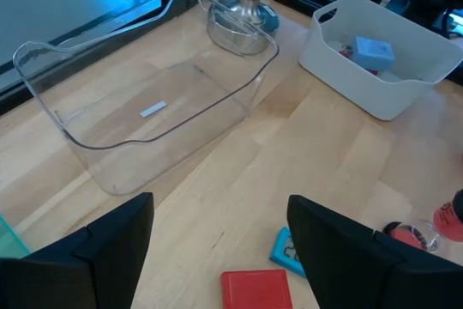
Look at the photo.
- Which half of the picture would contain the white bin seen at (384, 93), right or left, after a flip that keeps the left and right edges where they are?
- right
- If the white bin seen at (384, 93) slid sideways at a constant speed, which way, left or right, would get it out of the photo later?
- left
